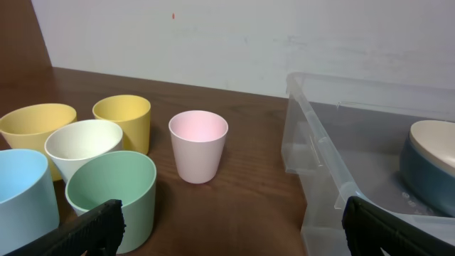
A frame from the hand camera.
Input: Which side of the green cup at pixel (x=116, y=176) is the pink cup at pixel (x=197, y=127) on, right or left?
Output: right
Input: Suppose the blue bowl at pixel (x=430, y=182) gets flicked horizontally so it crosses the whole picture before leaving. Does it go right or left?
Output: left
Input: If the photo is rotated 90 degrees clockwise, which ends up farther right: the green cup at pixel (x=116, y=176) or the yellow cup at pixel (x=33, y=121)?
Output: the yellow cup
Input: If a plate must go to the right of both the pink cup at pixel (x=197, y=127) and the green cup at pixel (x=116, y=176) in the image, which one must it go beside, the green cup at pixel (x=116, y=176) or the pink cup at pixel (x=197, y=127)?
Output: the pink cup
